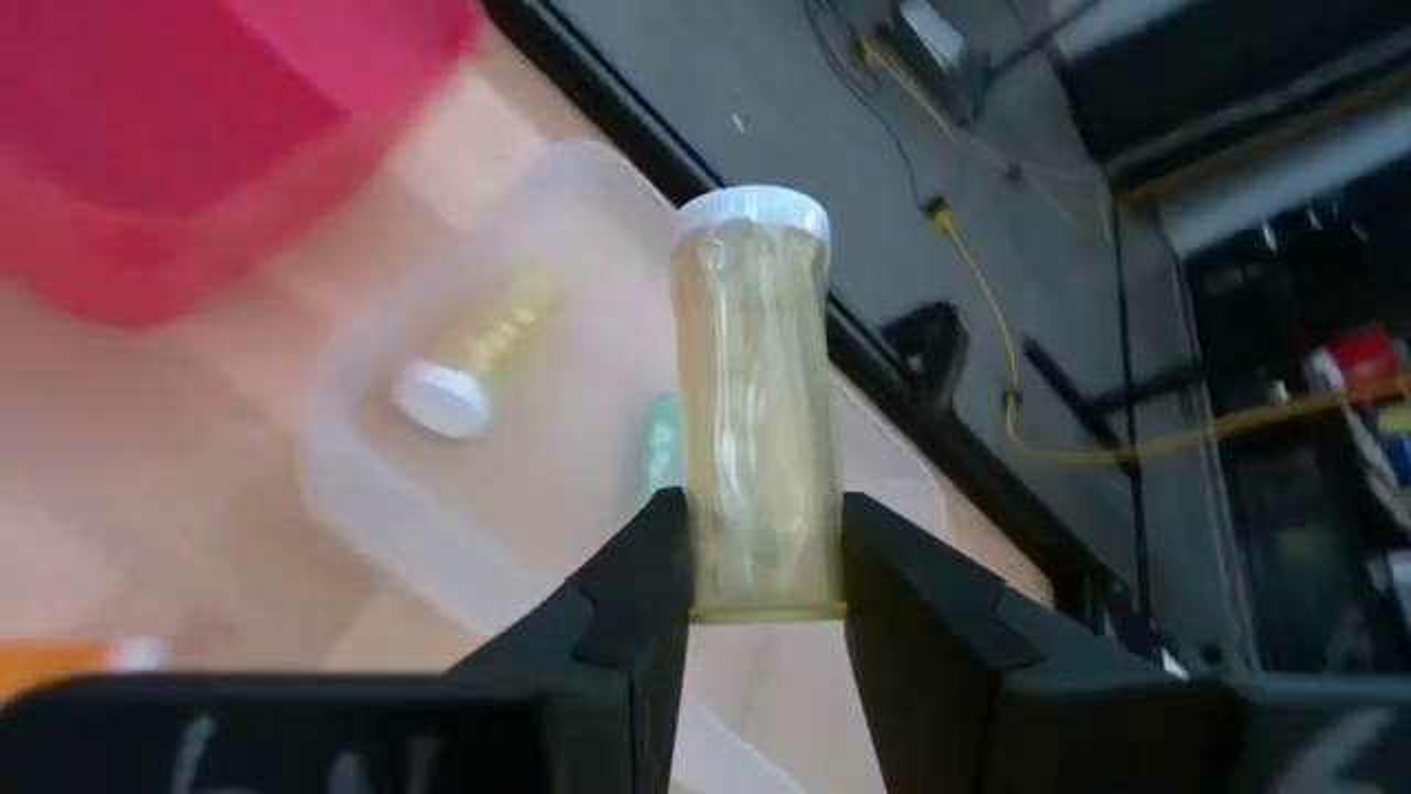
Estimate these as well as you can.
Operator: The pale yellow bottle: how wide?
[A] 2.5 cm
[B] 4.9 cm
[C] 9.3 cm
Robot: [A]
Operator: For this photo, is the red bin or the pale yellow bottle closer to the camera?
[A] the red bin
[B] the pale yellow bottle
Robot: [B]
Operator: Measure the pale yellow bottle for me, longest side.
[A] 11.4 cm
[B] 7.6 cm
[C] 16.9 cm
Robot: [B]
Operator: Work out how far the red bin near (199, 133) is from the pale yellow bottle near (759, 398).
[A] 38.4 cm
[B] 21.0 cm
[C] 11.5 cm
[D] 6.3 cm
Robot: [B]
